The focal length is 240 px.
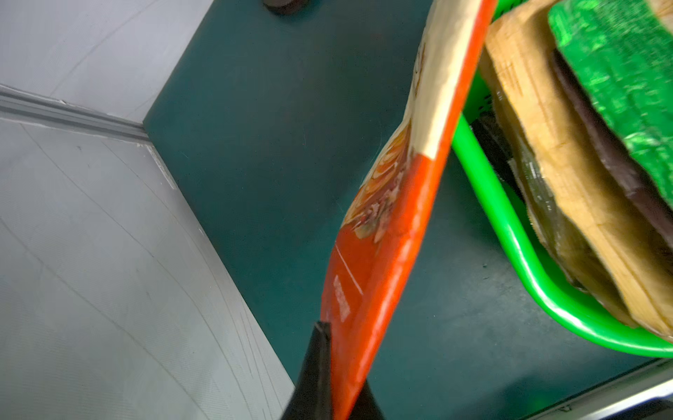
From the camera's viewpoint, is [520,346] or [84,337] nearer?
[520,346]

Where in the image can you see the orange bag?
(382, 273)

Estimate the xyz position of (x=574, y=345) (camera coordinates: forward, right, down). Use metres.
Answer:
(0.238, 0.245, 0.134)

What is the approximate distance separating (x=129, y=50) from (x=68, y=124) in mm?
163

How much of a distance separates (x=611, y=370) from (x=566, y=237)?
6.86 inches

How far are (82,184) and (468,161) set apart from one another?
21.35 inches

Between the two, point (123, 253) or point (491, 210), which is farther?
point (123, 253)

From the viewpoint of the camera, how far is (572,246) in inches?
6.63

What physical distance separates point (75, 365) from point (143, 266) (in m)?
0.135

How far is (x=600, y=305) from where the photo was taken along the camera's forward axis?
161 mm

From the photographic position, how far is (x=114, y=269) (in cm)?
34.2

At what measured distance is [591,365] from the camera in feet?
0.766

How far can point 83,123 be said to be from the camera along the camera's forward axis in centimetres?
42.0

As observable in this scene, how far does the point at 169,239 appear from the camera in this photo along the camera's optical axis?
419mm

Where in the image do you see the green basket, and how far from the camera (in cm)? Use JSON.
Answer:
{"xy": [508, 229], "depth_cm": 17.0}

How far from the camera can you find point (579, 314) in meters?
0.158

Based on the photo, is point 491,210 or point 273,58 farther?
point 273,58

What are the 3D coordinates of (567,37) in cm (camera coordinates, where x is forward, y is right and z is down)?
(13.8, 13.8, -9.1)

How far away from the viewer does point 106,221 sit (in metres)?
0.372
